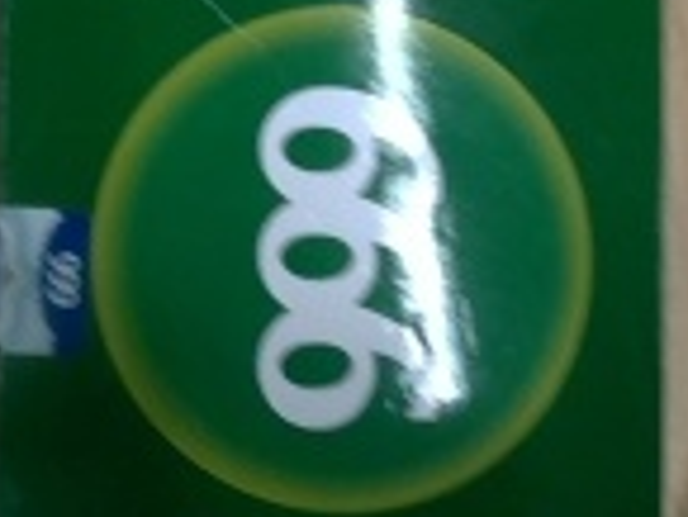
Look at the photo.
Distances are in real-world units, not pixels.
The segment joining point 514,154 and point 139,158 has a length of 1.6 inches.
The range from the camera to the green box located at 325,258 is 4.3 inches.
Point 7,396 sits 4.1 inches from the camera.
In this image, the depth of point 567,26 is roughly 4.5 inches.
